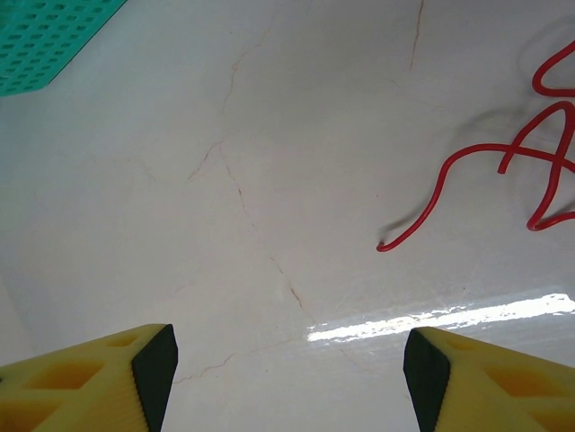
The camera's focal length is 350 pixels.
<question>For the gripper to line up with the green basket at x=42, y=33, what vertical move in the tool frame is needed?</question>
<answer>8 centimeters up</answer>
<question>gripper has to go left to reach the green basket?</question>
<answer>yes</answer>
<question>In the direction the fingers point, how far is the green basket ahead of the jaws?</question>
<answer>18 centimeters</answer>
